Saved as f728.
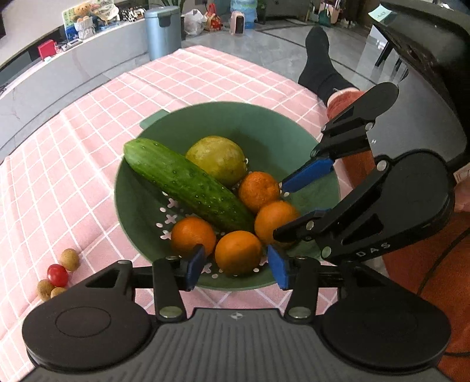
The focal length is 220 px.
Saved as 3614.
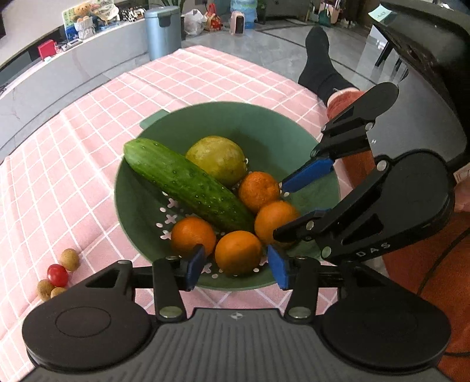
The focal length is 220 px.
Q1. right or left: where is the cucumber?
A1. Left.

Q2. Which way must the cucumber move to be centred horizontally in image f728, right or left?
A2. Right.

